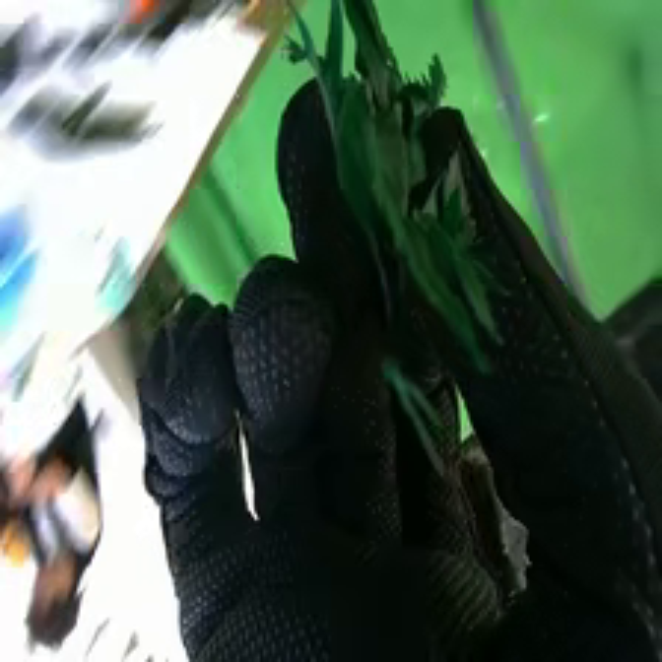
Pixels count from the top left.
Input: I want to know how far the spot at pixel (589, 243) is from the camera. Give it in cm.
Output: 117.8
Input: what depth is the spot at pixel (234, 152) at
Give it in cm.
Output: 123.8
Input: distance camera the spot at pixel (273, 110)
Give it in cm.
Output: 120.4
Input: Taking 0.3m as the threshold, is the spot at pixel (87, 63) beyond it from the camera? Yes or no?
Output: No.
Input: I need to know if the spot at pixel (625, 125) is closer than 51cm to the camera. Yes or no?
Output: No.
